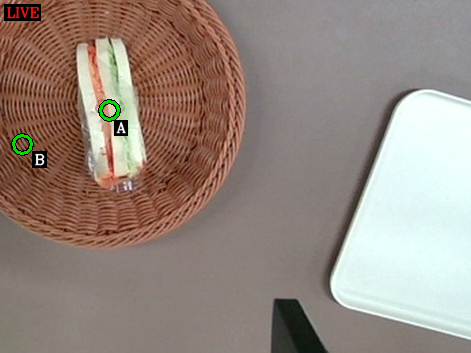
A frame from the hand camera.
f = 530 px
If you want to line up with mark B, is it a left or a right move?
left

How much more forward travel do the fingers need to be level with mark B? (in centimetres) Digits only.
41.3

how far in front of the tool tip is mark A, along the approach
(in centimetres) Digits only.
33.2

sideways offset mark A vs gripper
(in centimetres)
left by 3.4

